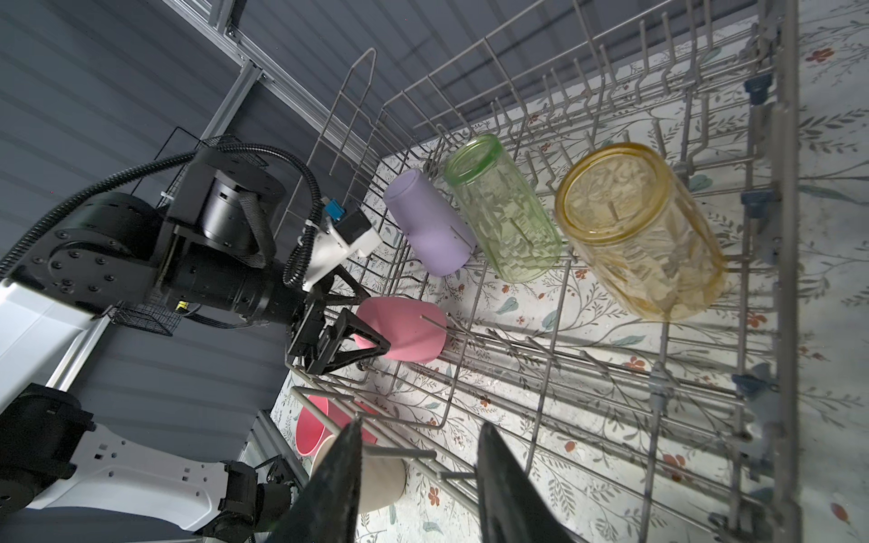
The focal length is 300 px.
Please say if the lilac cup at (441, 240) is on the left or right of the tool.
From what I can see, right.
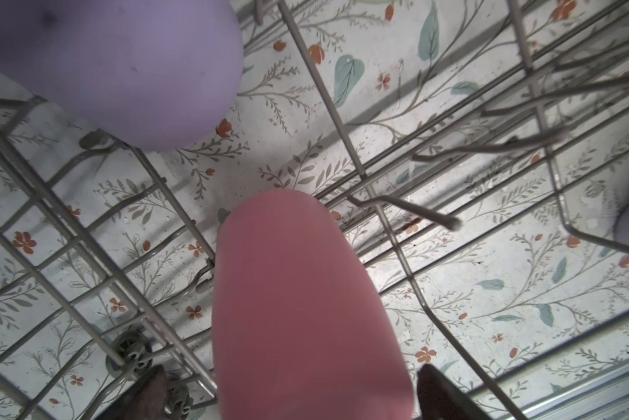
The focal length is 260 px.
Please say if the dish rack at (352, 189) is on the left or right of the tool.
From what I can see, right.
